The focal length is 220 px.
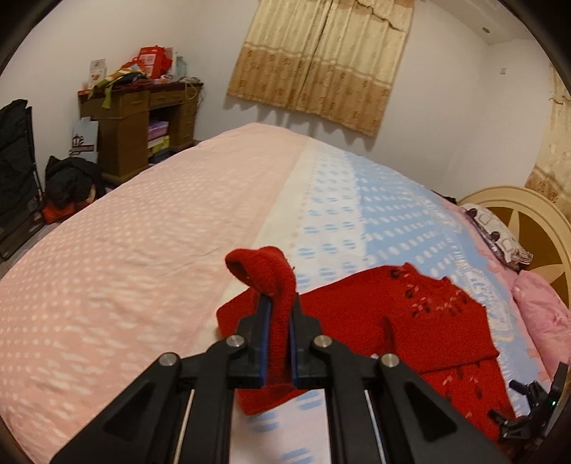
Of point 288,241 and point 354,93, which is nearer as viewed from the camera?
point 288,241

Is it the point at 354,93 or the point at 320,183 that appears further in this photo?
the point at 354,93

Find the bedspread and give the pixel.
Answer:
[125,268]

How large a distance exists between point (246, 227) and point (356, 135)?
1946 mm

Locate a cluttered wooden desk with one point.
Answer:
(139,125)

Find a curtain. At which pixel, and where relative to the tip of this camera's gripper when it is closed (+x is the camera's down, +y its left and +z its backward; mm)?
(321, 64), offset (-1628, -381, -1299)

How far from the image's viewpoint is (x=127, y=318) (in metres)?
0.198

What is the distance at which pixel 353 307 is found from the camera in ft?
1.008

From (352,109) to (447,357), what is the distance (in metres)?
2.034

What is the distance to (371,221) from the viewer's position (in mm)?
563

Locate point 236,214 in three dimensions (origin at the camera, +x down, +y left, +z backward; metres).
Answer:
(-0.058, 0.083, -0.417)

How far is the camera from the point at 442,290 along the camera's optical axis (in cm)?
40.0

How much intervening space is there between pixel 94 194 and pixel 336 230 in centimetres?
155.8

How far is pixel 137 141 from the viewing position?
3.990 feet

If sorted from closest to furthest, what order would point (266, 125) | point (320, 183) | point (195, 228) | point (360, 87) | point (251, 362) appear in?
point (251, 362) → point (195, 228) → point (320, 183) → point (266, 125) → point (360, 87)

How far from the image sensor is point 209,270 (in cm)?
29.6

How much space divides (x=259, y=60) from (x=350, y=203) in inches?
72.74

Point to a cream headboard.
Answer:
(528, 214)

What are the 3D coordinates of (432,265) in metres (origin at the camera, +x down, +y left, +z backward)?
(0.058, -0.413, -0.481)

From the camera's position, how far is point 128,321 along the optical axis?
19.6 centimetres

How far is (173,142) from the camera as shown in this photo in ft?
5.805
